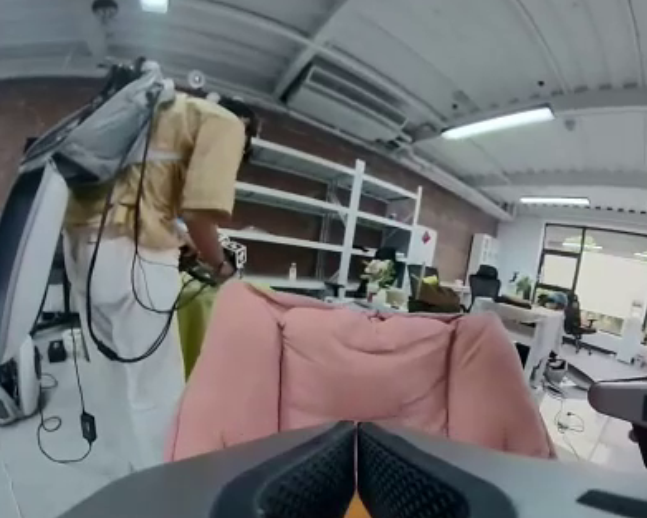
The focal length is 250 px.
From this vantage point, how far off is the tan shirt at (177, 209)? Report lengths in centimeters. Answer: 65 centimeters.
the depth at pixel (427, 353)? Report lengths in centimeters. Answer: 45 centimeters.
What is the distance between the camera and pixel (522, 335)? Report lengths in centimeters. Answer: 146 centimeters.
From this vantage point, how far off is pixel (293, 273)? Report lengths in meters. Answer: 2.53 meters.
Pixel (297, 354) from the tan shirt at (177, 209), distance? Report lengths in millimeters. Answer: 518 millimeters.
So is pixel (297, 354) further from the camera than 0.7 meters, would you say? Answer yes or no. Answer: No.
